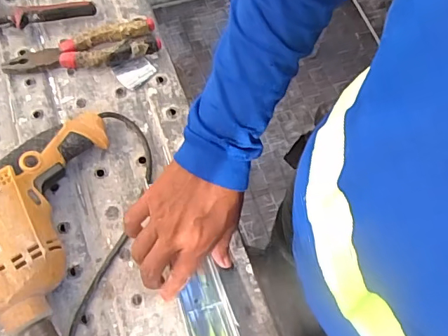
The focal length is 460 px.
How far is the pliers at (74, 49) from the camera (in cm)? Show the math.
Opposite edges: (3, 71), (155, 24)
Physical size parallel to the image plane: about 20.1 cm
Size in the image = sqrt((155 - 3)^2 + (71 - 24)^2) = 159 px
Depth = focal length * physical size / size in the image = 460 * 20.1 / 159 = 58.2 cm
